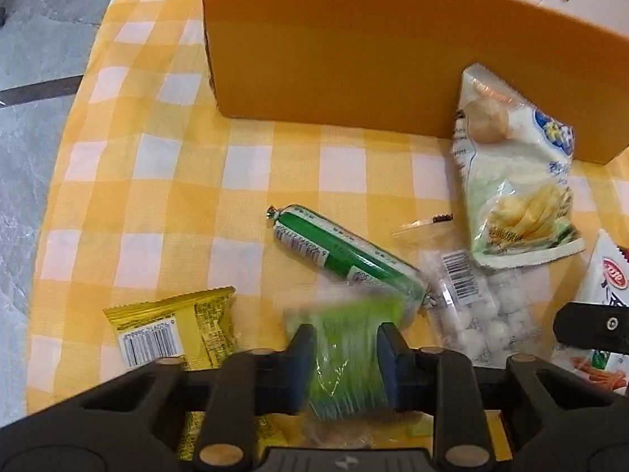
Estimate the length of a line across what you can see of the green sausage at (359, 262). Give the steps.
Real size ≈ 9.2 cm
Edges: (268, 209), (424, 301)
Size in pixels = √((424 - 268)² + (301 - 209)²) = 181 px
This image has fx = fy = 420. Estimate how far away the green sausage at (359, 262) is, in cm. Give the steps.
Distance = focal length · real size / size in pixels = 420 · 9.2 / 181 = 21.3 cm
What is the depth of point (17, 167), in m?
0.631
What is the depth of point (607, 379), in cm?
16.6
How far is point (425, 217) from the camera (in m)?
0.234
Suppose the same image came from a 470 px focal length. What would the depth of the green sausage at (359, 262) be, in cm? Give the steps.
Distance = focal length · real size / size in pixels = 470 · 9.2 / 181 = 23.9 cm
